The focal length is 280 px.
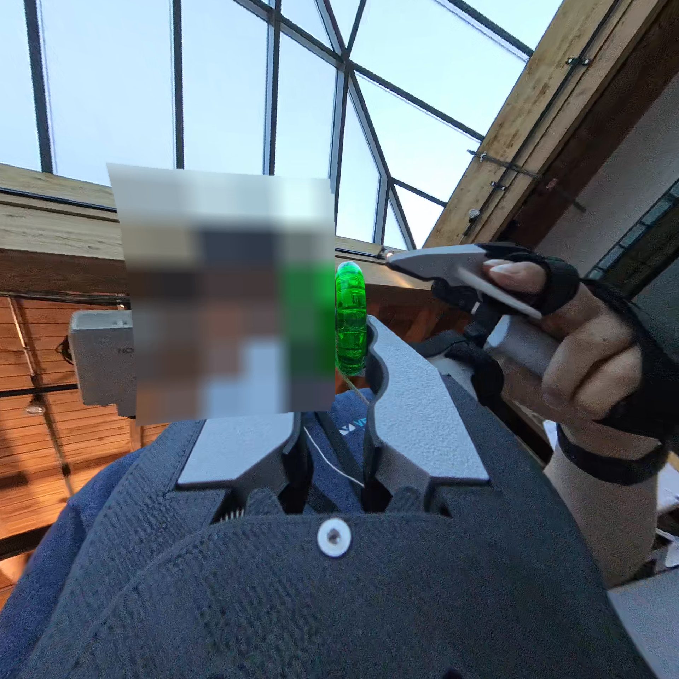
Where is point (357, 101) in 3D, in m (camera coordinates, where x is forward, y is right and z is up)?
(3.385, 0.212, 2.830)

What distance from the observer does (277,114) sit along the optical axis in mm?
2976

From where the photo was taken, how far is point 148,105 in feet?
7.69

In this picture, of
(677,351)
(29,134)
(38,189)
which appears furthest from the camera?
(29,134)

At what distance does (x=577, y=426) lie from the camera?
195 mm

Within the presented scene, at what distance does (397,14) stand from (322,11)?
803mm

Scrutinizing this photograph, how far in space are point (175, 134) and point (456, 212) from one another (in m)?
3.34

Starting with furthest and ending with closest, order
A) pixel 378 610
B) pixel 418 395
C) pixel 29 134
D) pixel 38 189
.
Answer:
pixel 29 134
pixel 38 189
pixel 418 395
pixel 378 610

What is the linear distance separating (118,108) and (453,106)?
3557 mm

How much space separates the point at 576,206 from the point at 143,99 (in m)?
4.79

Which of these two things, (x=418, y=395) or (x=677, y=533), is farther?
(x=677, y=533)

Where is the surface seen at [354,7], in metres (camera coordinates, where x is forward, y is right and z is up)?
(2.986, 0.158, 3.482)

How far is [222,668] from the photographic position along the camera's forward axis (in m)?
0.04

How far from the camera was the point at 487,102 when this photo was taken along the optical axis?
353.7 cm

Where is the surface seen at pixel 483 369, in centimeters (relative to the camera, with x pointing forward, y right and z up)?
(19.0, 9.6, -2.0)

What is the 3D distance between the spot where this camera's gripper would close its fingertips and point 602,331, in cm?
14.4

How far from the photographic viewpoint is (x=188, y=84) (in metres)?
2.48

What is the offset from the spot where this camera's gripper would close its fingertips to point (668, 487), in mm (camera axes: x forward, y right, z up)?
(714, 1005, -463)

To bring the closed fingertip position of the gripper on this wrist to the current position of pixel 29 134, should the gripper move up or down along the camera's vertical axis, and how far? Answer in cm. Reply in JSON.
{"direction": "up", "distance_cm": 140.9}

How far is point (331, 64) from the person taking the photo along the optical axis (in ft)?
10.45

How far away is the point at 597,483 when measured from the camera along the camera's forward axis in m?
0.23

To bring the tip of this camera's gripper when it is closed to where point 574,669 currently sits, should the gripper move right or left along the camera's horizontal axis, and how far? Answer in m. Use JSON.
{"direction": "right", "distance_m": 0.032}

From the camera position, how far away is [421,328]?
444.9cm

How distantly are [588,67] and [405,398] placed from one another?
14.604 feet

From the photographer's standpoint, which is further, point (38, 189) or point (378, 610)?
point (38, 189)

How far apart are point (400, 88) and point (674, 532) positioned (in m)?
4.36

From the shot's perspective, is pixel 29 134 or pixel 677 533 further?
pixel 29 134
